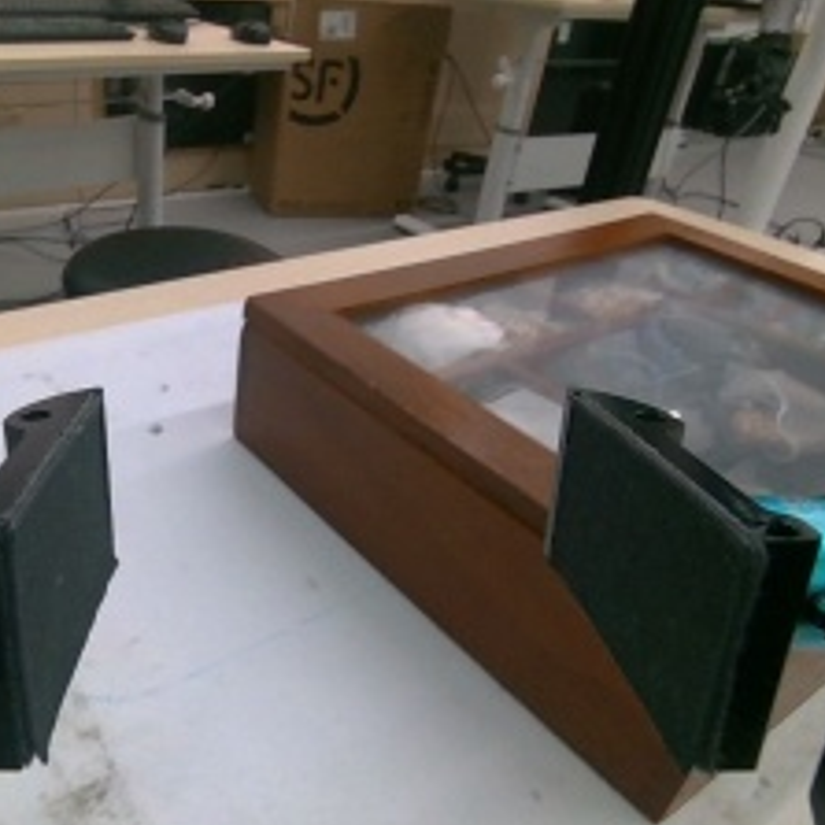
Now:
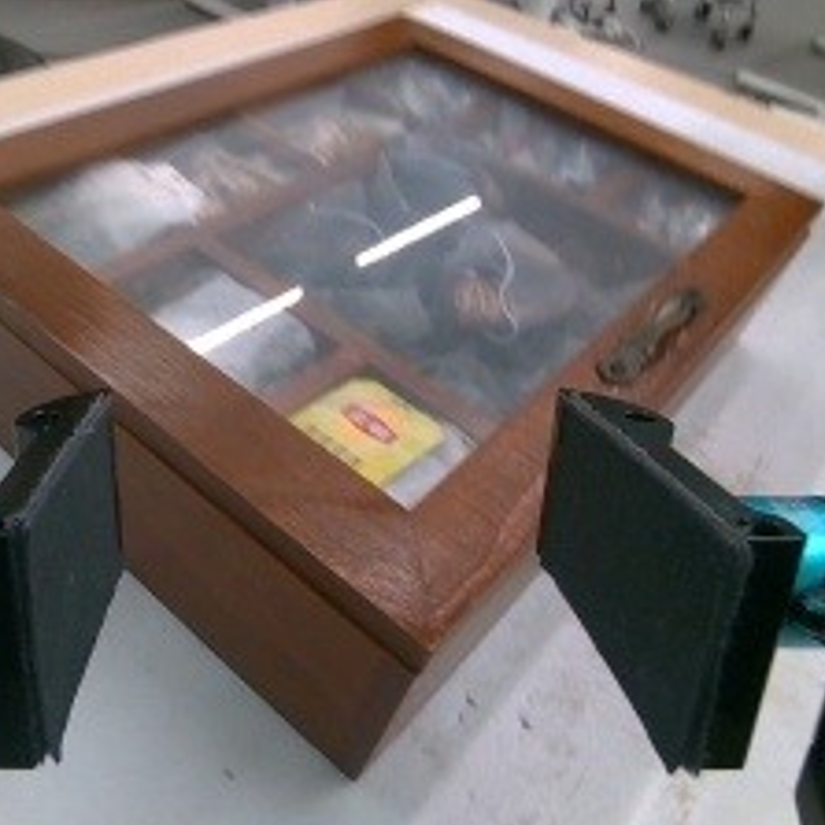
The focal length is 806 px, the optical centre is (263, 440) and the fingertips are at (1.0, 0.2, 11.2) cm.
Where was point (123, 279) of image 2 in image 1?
[452, 380]
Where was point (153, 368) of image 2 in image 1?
[493, 439]
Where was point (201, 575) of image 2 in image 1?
[517, 613]
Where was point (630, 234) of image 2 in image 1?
out of view
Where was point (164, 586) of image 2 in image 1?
[466, 629]
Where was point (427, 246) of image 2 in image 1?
[701, 383]
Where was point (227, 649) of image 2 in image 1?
[528, 690]
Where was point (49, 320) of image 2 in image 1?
[405, 398]
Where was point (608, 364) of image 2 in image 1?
out of view
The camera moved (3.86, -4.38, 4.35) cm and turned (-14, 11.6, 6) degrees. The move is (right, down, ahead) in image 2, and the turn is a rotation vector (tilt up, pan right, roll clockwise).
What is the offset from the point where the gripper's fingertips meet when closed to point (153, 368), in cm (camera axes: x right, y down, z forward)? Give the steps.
Match in image 1: (493, 439)
Lens distortion: small
Without the rotation = (493, 439) rotated by (14, -11.6, -6) degrees = (316, 226)
Shift in x = 316 - 153 = 163 px
Pixels from centre = 316 - 263 = 53 px
Depth = (focal length * move right - pixels from centre * move ahead) / shift = (806 * 3.86 - 53 * 4.35) / 163 = (3111.16 - 230.55) / 163 = 2880.61 / 163 = 17.7 cm
Right of the camera = (x - centre x) * depth / focal length = (153 - 263) * 17.7 / 806 = -2.4 cm
Down from the camera = (y - centre y) * depth / focal length = (368 - 440) * 17.7 / 806 = -1.6 cm
From the fingertips = (right, down, depth) - fingertips = (-2.4, -1.6, 17.7) - (1.0, 0.2, 11.2) = (-3.4, -1.8, 6.5) cm
Between the fingers? no
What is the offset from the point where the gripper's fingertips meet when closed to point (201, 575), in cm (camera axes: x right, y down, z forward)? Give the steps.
Match in image 1: (517, 613)
Lens distortion: small
Without the rotation = (517, 613) rotated by (14, -11.6, -6) degrees = (348, 393)
Shift in y = 393 - 575 = -182 px
Pixels from centre = 393 - 440 = -47 px
Depth = (focal length * move down - pixels from centre * move ahead) / shift = (806 * (-4.38) - (-47) * 4.35) / (-182) = (-3530.28 - (-204.45)) / (-182) = -3325.83 / (-182) = 18.3 cm
Right of the camera = (x - centre x) * depth / focal length = (201 - 263) * 18.3 / 806 = -1.4 cm
Down from the camera = (y - centre y) * depth / focal length = (575 - 440) * 18.3 / 806 = 3.1 cm
From the fingertips = (right, down, depth) - fingertips = (-1.4, 3.1, 18.3) - (1.0, 0.2, 11.2) = (-2.4, 2.9, 7.1) cm
Between the fingers? no
